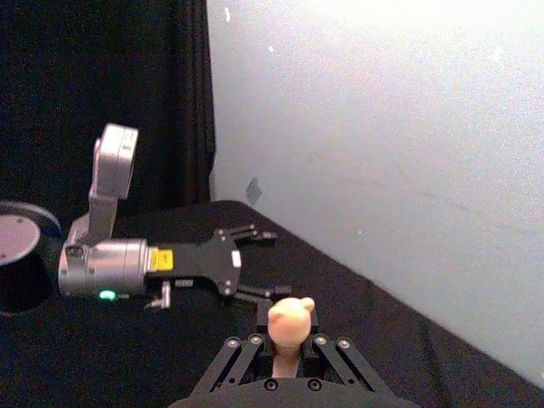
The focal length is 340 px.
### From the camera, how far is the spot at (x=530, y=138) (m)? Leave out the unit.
0.362

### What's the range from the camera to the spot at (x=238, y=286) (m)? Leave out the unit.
0.348

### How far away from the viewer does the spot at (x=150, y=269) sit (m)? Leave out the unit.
0.336

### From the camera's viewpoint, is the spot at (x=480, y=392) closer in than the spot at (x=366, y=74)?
Yes.

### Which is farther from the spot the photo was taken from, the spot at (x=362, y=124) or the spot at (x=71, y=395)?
spot at (x=362, y=124)

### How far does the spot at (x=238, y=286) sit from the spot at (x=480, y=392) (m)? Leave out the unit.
0.303

